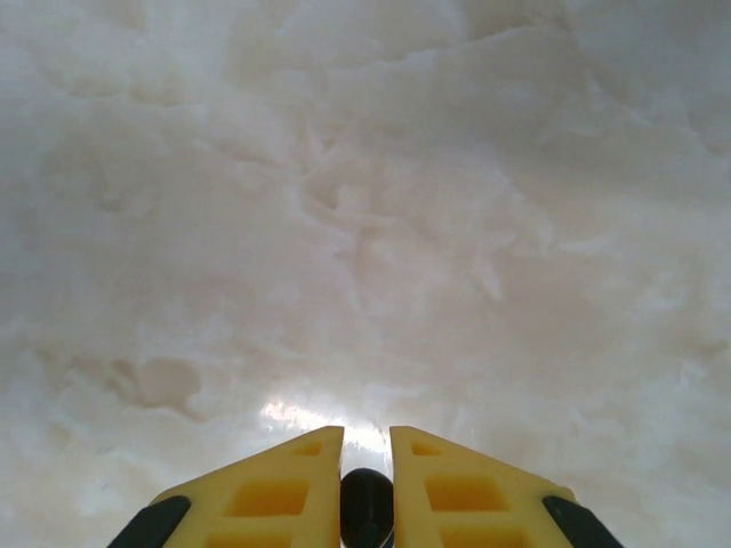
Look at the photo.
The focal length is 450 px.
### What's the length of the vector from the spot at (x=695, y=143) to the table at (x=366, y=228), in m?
0.116 m.

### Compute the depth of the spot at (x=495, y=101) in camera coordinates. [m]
0.153 m.

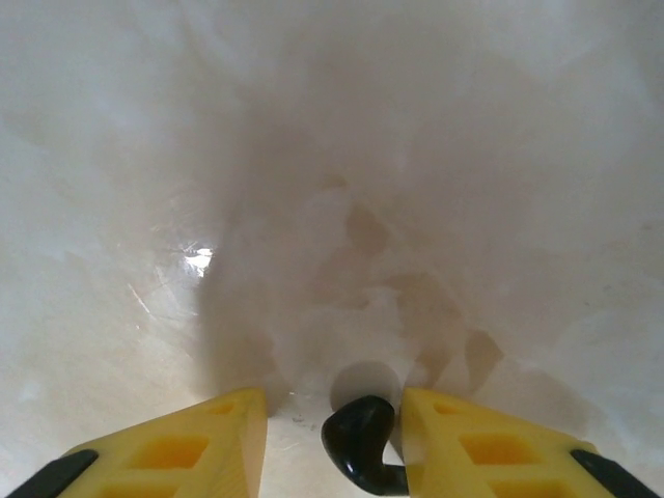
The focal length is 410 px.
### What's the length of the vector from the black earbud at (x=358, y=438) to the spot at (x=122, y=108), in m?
0.079 m.

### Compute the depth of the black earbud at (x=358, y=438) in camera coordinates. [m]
0.087 m.

